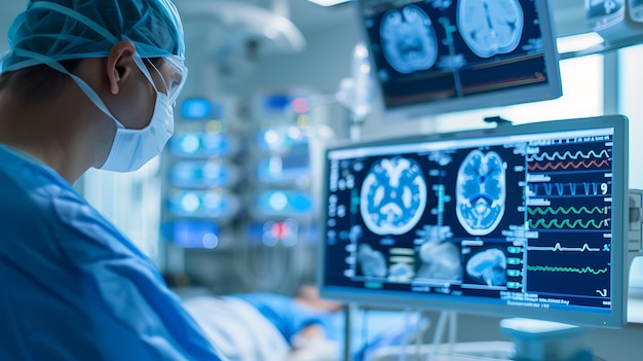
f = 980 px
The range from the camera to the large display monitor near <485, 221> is 1.63 m.
